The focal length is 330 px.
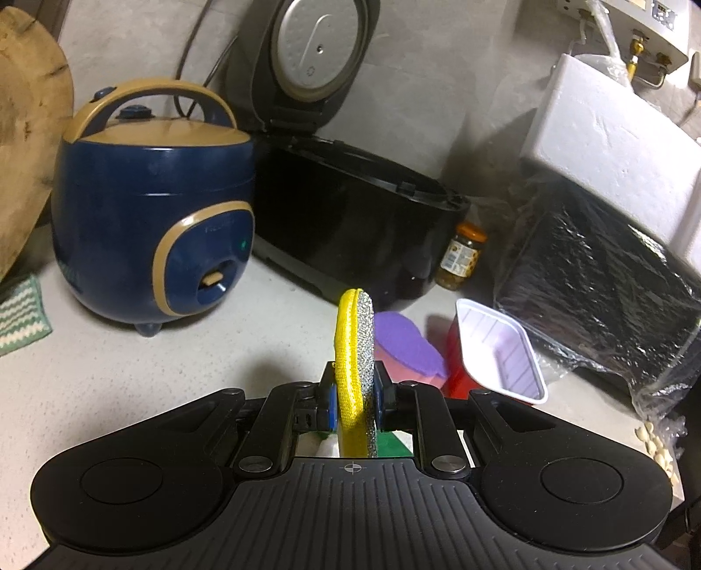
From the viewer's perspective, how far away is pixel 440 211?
1.123 ft

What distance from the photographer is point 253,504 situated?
0.046m

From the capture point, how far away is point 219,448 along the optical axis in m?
0.067

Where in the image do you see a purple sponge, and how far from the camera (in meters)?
(405, 340), 0.348 meters

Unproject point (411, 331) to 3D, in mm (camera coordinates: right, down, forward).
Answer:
(67, 46, 363)

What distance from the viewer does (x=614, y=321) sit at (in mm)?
379

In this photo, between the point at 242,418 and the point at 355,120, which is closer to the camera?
the point at 242,418

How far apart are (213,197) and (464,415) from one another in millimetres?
216

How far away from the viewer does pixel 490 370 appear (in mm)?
397

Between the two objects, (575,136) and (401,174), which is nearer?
(575,136)

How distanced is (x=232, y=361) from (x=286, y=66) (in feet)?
1.285

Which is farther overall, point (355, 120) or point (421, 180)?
point (355, 120)

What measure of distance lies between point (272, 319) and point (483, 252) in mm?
427

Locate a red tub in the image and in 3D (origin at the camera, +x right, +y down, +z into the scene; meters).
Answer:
[495,355], at (0.204, 0.093, 0.430)

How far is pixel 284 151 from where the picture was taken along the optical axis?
0.367 m

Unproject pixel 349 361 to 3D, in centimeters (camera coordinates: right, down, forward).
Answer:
(-0.1, 2.6, 12.1)

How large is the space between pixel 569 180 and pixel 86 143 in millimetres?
528

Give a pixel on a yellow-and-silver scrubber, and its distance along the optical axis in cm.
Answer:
[356,350], 12.4 cm

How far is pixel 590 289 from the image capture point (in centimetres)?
39.0

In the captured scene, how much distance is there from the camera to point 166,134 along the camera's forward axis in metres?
0.201
